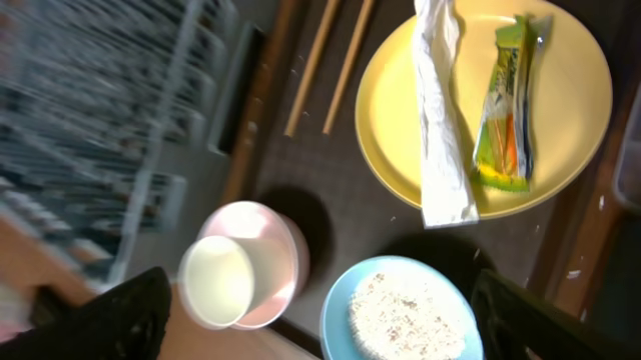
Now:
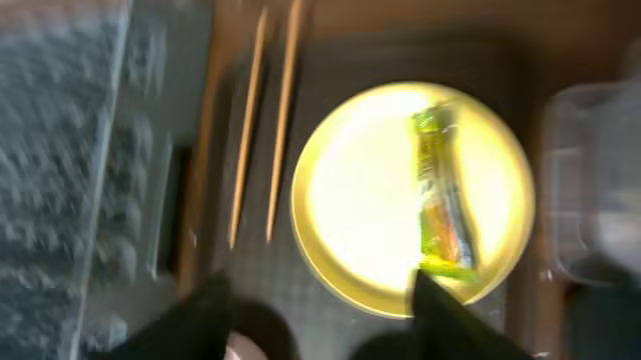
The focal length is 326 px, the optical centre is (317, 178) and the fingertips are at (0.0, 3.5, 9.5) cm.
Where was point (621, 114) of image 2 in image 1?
out of view
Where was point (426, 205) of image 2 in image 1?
[490, 117]
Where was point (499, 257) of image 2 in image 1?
[554, 175]
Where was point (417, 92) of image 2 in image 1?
[509, 1]
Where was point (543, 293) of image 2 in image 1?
[591, 216]
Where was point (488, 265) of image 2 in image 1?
[540, 181]
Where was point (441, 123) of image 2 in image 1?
[527, 36]
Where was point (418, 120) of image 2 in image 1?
[499, 35]
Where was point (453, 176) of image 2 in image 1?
[525, 91]
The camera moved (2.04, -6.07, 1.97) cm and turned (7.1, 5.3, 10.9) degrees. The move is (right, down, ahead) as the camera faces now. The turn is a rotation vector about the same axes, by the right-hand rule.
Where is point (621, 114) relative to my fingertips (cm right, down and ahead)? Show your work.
In image 1: out of view, so can't triangulate
Estimated depth ≈ 22.1 cm
Right of the camera ≈ 20.9 cm
Down from the camera ≈ -4.4 cm
Offset = (right, down, depth) − fingertips = (20.9, -4.4, 22.1) − (0.0, 3.5, 9.5) = (20.9, -7.9, 12.6) cm
Between the fingers? no
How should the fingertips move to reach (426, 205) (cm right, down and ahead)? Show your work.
In image 1: (490, 117)
Lens distortion: small
Without the rotation = (490, 117) rotated by (-7.1, -5.3, -10.9) degrees = (440, 133)
Shift in y = 133 − 205 = -72 px
Pixels from centre = 133 − 178 = -45 px
Depth = (focal length × move down − pixels from centre × move ahead) ÷ shift = (326 × (-6.07) − (-45) × 1.97) ÷ (-72) = (-1978.82 − (-88.65)) ÷ (-72) = -1890.17 ÷ (-72) = 26.3 cm
Right of the camera = (x − centre x) × depth ÷ focal length = (426 − 317) × 26.3 ÷ 326 = 8.8 cm
Down from the camera = (y − centre y) × depth ÷ focal length = (205 − 178) × 26.3 ÷ 326 = 2.2 cm
Offset = (right, down, depth) − fingertips = (8.8, 2.2, 26.3) − (0.0, 3.5, 9.5) = (8.8, -1.3, 16.8) cm
Between the fingers? no
